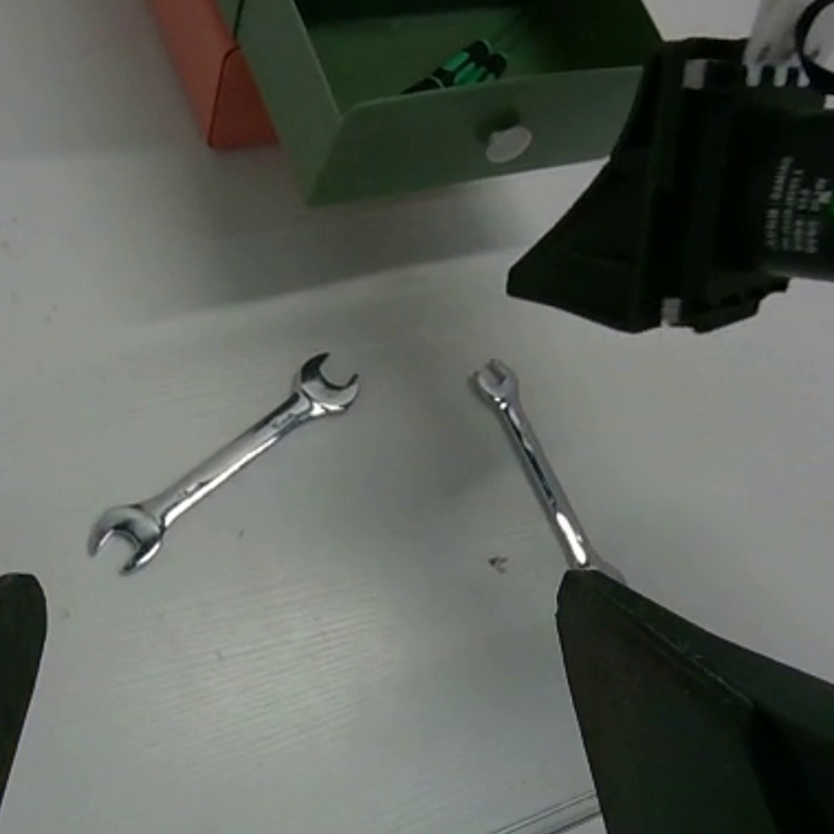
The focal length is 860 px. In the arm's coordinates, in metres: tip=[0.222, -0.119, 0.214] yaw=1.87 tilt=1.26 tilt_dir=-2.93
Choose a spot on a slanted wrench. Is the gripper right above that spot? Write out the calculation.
Slanted wrench: pixel (227, 456)
Spot straight below the gripper: (174, 724)
Error right in the image ≈ 0.018 m
Error up in the image ≈ 0.121 m
Image right, in the arm's axes = (cos(yaw), sin(yaw)) = (cos(1.87), sin(1.87)) = (-0.295, 0.956)
Image up, in the arm's axes = (-sin(yaw), cos(yaw)) = (-0.956, -0.295)
Move = error right · image right + error up · image up = 0.018 · (-0.295, 0.956) + 0.121 · (-0.956, -0.295) = (-0.121, -0.018) m
New position = tip + move = (0.222, -0.119) + (-0.121, -0.018) = (0.101, -0.137) m
Distance to move = √((-0.121)² + (-0.018)²) = 0.122 m
Lined up (within 0.02 m)? 0.122 ≥ 0.02, so no
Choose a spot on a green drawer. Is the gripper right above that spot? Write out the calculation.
Green drawer: pixel (469, 91)
Spot straight below the gripper: (174, 724)
Error right in the image ≈ 0.089 m
Error up in the image ≈ 0.232 m
Image right, in the arm's axes = (cos(yaw), sin(yaw)) = (cos(1.87), sin(1.87)) = (-0.295, 0.956)
Image up, in the arm's axes = (-sin(yaw), cos(yaw)) = (-0.956, -0.295)
Move = error right · image right + error up · image up = 0.089 · (-0.295, 0.956) + 0.232 · (-0.956, -0.295) = (-0.248, 0.017) m
New position = tip + move = (0.222, -0.119) + (-0.248, 0.017) = (-0.026, -0.102) m
Distance to move = √((-0.248)² + 0.017²) = 0.249 m
Lined up (within 0.02 m)? 0.249 ≥ 0.02, so no
